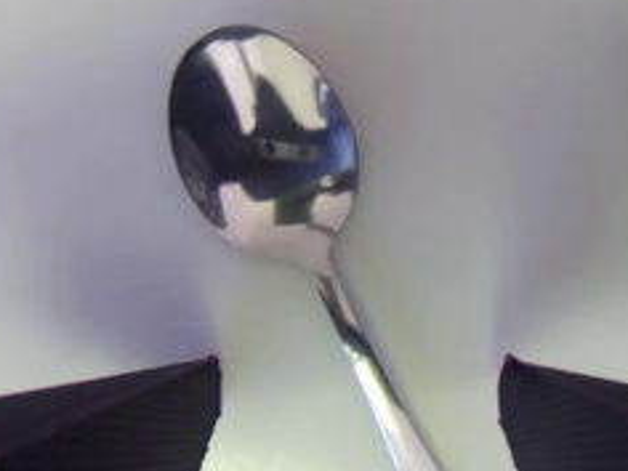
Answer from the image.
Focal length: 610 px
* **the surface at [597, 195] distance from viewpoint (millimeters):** 121
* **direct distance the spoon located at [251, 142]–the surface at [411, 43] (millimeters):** 39
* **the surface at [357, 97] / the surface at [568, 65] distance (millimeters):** 46
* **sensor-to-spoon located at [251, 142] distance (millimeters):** 104
